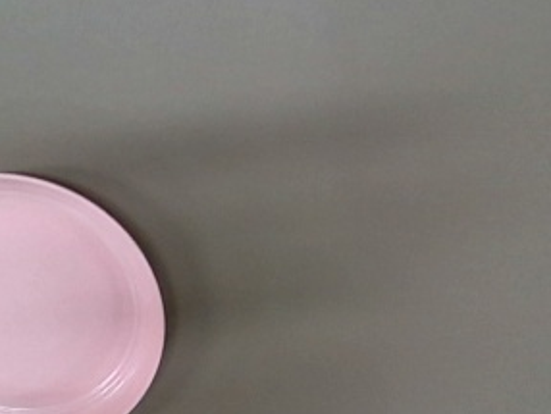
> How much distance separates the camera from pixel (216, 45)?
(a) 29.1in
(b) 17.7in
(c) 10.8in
b
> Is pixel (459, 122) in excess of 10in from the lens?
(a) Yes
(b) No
a
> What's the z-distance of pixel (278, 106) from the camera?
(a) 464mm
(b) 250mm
a
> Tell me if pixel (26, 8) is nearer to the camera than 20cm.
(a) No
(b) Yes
a
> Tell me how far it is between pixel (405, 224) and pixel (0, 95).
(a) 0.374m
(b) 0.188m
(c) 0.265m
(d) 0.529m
c
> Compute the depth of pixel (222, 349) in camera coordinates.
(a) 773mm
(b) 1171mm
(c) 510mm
c
